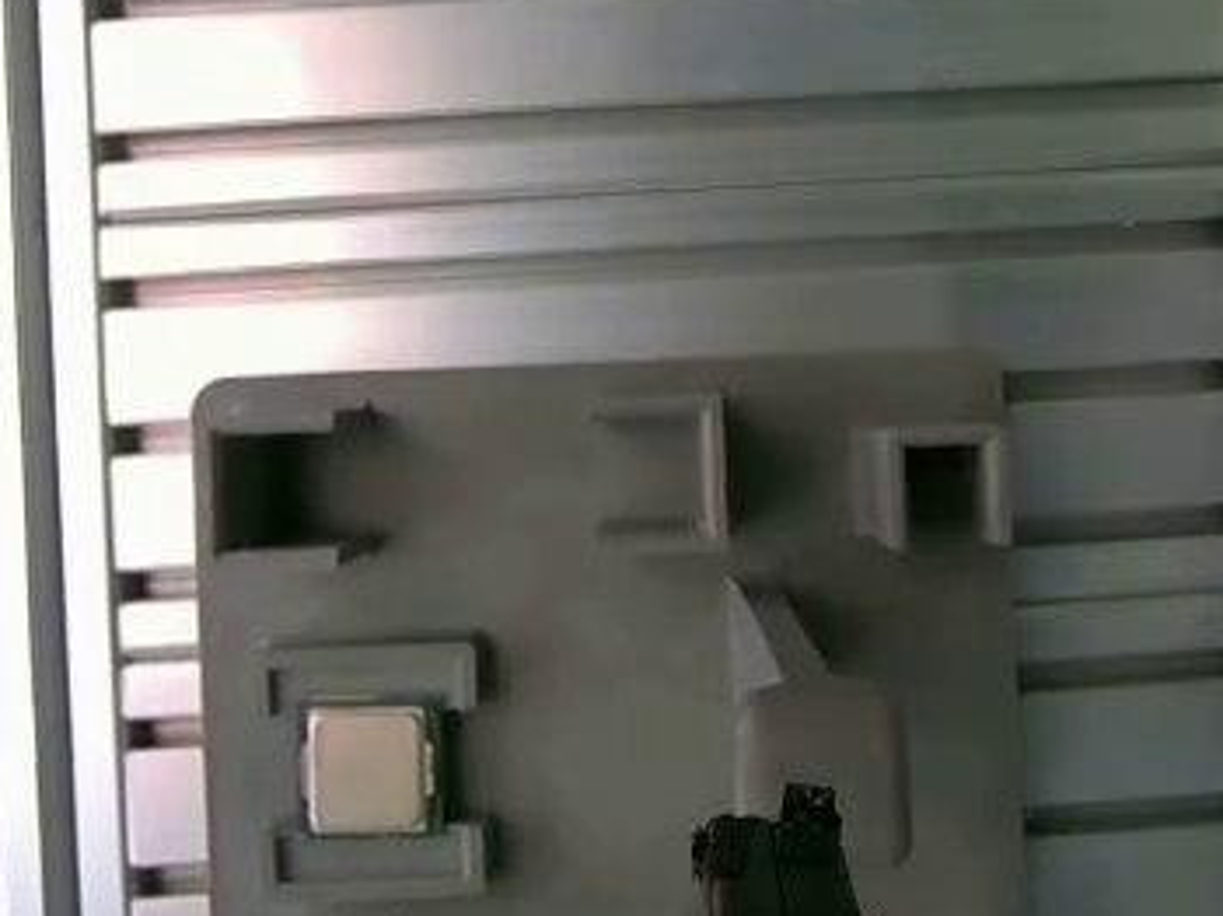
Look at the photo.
Operator: If one person said the grey holder block at (927,480) is left of the small square silver-topped cpu at (368,753) and another said the small square silver-topped cpu at (368,753) is left of the grey holder block at (927,480), which claim would be right, the first claim or the second claim?
A) the second claim B) the first claim
Robot: A)
Operator: If this photo were turned upside down, would the grey holder block at (927,480) show up to the left or right of the small square silver-topped cpu at (368,753)?
A) left B) right
Robot: A)
Operator: Starting a slow upward pan at the bottom of the picture, which would a viewer see before the other: the grey holder block at (927,480) or the small square silver-topped cpu at (368,753)?
A) the small square silver-topped cpu B) the grey holder block
Robot: A)
Operator: If the photo is cropped starting at the upper edge, would the small square silver-topped cpu at (368,753) be removed before the grey holder block at (927,480)?
A) yes B) no
Robot: B)
